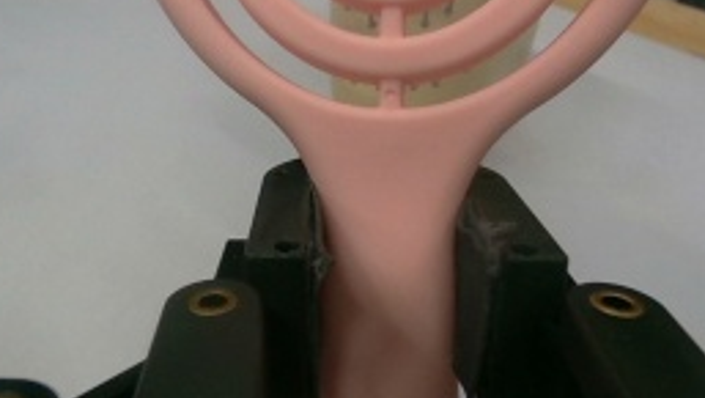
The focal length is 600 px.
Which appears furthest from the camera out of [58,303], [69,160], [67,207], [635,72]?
[635,72]

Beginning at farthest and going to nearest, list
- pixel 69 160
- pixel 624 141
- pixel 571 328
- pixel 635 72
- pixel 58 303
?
pixel 635 72
pixel 624 141
pixel 69 160
pixel 58 303
pixel 571 328

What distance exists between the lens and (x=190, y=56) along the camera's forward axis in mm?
363

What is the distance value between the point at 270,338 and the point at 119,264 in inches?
8.09

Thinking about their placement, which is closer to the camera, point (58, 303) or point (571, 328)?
point (571, 328)

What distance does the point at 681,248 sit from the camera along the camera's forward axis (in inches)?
10.95

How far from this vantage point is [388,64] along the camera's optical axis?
0.082 meters

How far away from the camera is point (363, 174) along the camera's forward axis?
8.6 cm

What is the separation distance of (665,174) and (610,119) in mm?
44

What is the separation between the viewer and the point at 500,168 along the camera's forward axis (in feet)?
1.009

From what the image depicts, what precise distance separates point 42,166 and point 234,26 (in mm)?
157

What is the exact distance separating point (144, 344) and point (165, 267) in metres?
0.037

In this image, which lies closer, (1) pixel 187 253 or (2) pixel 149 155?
(1) pixel 187 253

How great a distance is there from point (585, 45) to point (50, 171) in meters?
0.283

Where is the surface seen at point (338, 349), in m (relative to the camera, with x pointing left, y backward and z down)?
(0.002, -0.091, 0.023)

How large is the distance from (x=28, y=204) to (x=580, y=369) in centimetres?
28.0

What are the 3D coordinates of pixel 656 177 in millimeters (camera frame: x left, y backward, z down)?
(-153, -307, -11)

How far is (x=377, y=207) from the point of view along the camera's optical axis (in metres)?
0.087

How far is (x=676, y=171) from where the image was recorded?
1.016 ft

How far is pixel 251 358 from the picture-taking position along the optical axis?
0.062 meters

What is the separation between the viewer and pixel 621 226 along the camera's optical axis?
0.285 meters

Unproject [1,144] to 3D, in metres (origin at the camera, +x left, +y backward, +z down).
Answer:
(0.188, -0.307, -0.029)

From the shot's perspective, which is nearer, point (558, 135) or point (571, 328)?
point (571, 328)
